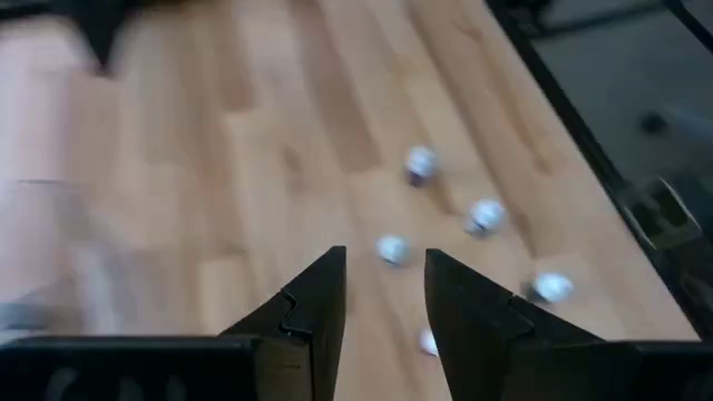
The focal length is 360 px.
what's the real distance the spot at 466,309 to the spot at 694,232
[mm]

~287 mm

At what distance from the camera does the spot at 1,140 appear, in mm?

~348 mm

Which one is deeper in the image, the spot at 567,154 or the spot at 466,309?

The spot at 567,154

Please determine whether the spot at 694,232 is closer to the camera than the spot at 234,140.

Yes

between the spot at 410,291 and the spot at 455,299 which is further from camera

The spot at 410,291

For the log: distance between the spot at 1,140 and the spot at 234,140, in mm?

~228 mm

